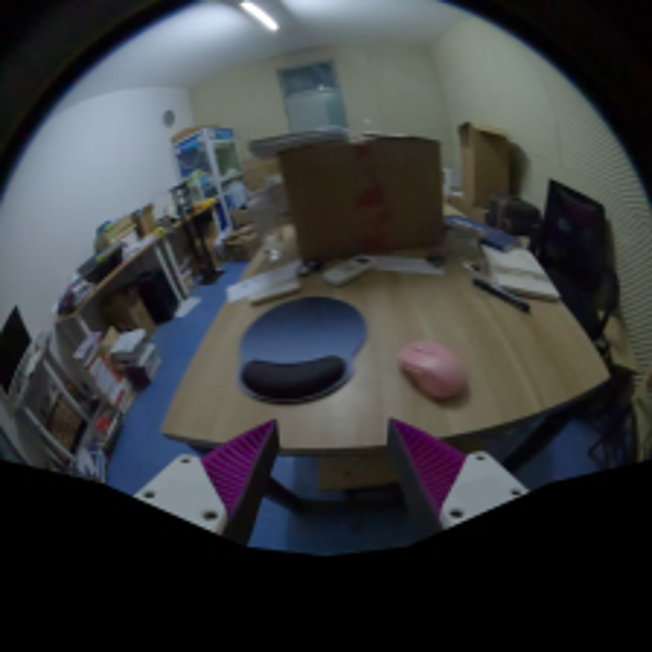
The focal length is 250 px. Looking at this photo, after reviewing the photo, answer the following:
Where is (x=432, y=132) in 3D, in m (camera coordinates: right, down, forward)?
(1.570, -2.862, 2.685)

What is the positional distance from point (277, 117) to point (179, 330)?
3.30 m

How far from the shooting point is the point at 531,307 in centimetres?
39.6

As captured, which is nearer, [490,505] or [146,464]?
[490,505]

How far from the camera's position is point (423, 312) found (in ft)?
1.46

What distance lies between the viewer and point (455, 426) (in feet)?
0.87

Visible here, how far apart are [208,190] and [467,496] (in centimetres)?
378.0

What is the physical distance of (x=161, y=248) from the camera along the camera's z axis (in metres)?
2.03

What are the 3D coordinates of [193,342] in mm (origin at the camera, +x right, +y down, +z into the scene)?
(-996, 125, 1726)

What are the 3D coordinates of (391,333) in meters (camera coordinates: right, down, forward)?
(0.109, 0.013, 0.417)

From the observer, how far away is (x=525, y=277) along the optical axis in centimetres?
44.8

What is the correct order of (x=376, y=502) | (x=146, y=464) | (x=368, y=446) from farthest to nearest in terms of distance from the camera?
(x=146, y=464), (x=376, y=502), (x=368, y=446)

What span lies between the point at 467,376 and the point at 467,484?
26.4cm

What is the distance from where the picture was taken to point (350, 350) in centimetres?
39.7

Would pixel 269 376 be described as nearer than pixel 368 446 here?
No

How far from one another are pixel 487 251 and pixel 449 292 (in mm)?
243

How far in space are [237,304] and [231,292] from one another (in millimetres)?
73

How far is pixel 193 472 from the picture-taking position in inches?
3.29

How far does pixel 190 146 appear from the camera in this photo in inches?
96.15

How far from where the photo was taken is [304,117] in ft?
9.08

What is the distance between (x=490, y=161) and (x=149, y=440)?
318.6cm

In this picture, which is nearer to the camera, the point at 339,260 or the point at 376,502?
the point at 339,260

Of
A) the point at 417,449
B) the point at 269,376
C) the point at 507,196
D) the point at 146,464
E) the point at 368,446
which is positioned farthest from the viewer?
the point at 507,196
